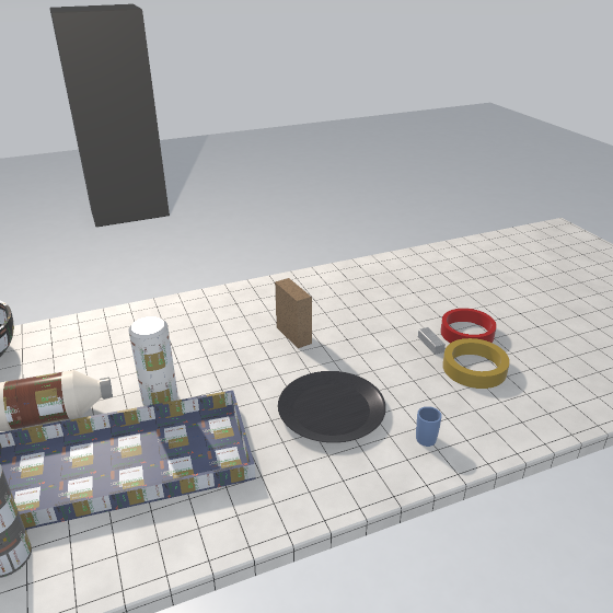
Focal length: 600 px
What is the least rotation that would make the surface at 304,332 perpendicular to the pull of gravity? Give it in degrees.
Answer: 90°
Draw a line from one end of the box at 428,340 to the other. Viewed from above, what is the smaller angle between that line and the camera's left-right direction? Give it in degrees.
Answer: 69°
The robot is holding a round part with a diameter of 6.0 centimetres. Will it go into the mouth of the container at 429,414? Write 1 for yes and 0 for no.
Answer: 0
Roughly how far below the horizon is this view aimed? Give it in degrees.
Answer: 32°
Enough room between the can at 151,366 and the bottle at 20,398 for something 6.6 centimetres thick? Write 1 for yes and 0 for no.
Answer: 0
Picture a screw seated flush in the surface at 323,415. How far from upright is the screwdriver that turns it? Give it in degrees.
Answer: 0°
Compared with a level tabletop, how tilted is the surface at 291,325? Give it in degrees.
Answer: 90°
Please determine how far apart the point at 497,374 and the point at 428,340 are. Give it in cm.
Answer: 13.5 centimetres
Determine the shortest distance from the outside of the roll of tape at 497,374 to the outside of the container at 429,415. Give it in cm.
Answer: 12.4 centimetres
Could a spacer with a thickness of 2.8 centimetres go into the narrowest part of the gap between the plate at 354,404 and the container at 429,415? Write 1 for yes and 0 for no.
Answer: 1
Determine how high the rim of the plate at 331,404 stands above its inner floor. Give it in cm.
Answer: 0.9 centimetres
